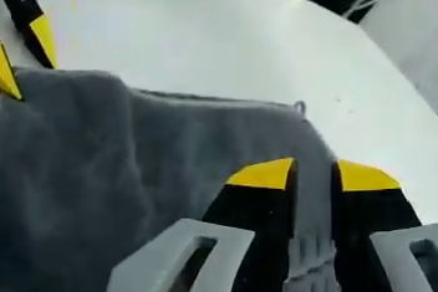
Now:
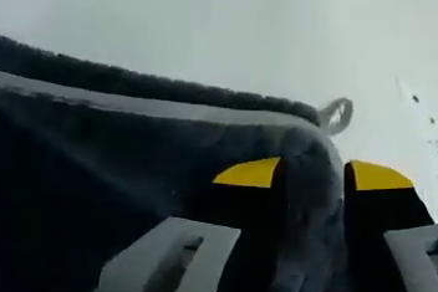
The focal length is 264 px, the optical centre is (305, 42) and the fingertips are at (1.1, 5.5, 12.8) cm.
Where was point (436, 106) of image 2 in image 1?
[366, 115]
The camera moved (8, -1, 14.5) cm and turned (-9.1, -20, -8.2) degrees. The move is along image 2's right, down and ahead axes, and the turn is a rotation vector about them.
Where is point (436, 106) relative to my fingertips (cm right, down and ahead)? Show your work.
Match in image 1: (366, 115)
Lens distortion: too large to triangulate
Estimated depth: about 29.5 cm
Right of the camera: about 16.3 cm
Down from the camera: about 8.0 cm
Offset = (right, down, depth) - fingertips = (16.3, 8.0, 29.5) - (1.1, 5.5, 12.8) = (15.2, 2.5, 16.7) cm
Would closing now pinch that exact spot? no
